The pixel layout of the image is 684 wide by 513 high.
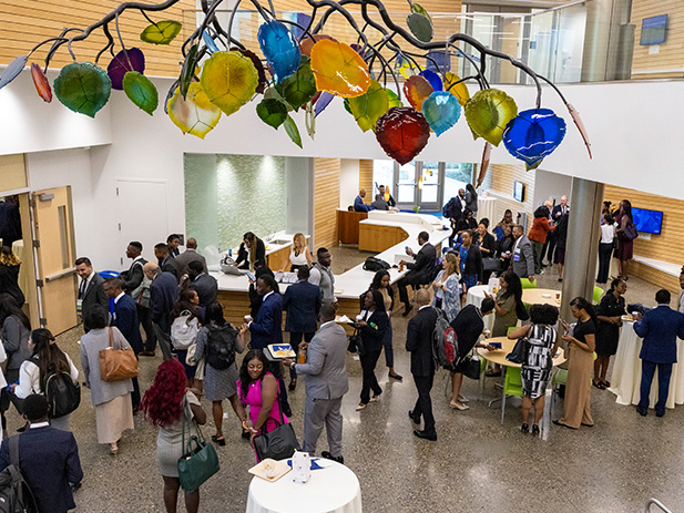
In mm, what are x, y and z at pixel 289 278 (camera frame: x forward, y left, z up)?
(10057, 781, -340)

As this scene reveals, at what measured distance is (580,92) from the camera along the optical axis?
831 cm

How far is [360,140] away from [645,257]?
26.6 ft

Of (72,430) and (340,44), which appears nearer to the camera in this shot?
(340,44)

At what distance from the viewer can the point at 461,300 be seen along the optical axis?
35.9 feet

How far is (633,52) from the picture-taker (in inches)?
296

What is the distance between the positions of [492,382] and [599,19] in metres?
4.85

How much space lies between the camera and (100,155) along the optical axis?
1122 cm

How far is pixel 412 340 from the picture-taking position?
266 inches

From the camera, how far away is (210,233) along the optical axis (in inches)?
483

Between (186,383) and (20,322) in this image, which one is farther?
(20,322)

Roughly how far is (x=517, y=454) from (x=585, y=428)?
1.17 m

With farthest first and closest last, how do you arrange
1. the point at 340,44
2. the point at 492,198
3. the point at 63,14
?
the point at 492,198 → the point at 63,14 → the point at 340,44

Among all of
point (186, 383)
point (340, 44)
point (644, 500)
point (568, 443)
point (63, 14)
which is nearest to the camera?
point (340, 44)

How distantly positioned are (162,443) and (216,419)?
194cm

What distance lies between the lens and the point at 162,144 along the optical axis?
1125 cm

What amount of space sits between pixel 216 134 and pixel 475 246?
15.4 feet

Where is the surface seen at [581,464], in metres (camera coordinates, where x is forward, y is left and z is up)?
(6.51, -2.41, -2.10)

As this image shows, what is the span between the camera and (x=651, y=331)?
7560mm

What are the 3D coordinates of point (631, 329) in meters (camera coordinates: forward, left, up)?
(8.24, -3.66, -0.93)

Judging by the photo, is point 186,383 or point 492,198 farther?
point 492,198

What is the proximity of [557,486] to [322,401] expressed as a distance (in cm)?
236

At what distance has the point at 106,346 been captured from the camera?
638 centimetres
